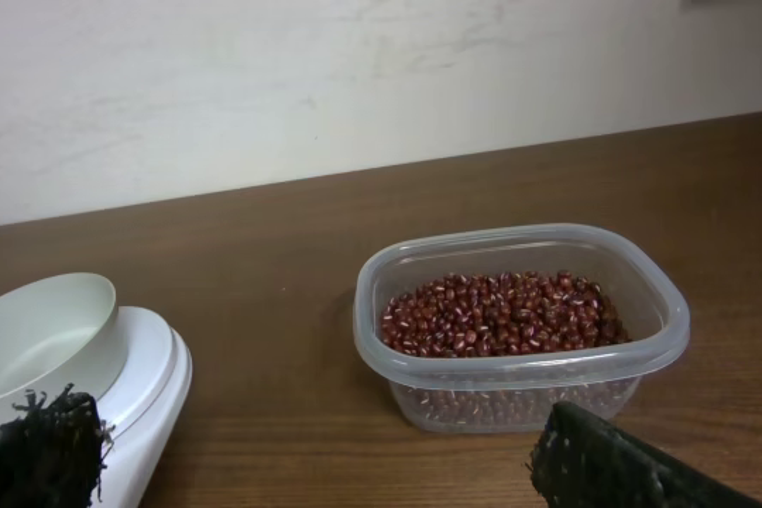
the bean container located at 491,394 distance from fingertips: 15.2 cm
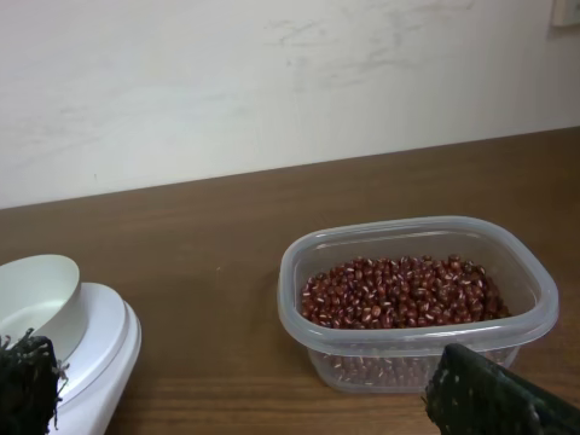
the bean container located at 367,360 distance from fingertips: 15.9 cm
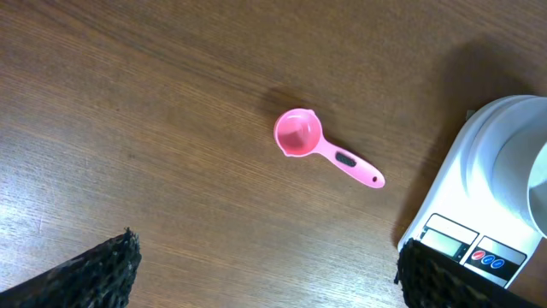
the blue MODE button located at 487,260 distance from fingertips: 34.8 cm
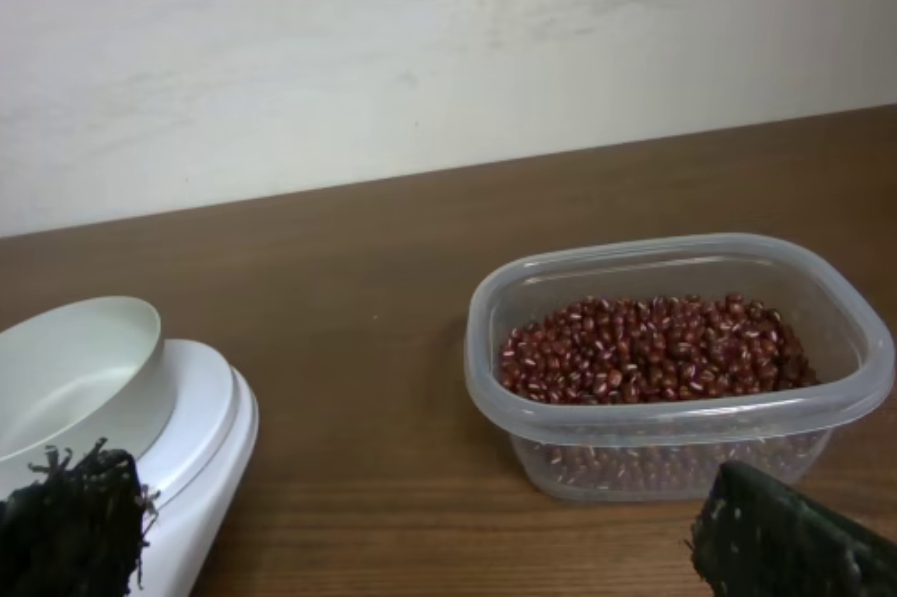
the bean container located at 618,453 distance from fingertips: 15.5 cm
